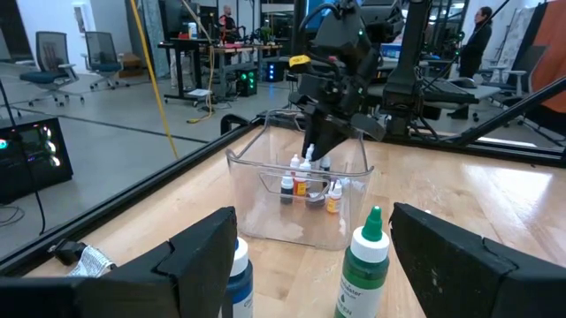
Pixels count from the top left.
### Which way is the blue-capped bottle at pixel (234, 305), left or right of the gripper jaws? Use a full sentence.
The blue-capped bottle at pixel (234, 305) lies to the gripper's left.

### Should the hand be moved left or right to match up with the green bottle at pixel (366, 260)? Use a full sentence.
The green bottle at pixel (366, 260) is positioned to the gripper's right.

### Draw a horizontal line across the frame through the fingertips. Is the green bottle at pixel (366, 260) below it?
Yes.

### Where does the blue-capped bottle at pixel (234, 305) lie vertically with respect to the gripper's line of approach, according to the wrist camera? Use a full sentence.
According to the wrist camera, the blue-capped bottle at pixel (234, 305) sits relative to the claw's center line at 114 millimeters down.

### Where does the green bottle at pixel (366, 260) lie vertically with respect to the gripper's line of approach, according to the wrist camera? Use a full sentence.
In end-effector coordinates, the vertical delta from the gripper's pointing axis to the green bottle at pixel (366, 260) is 84 millimeters down.

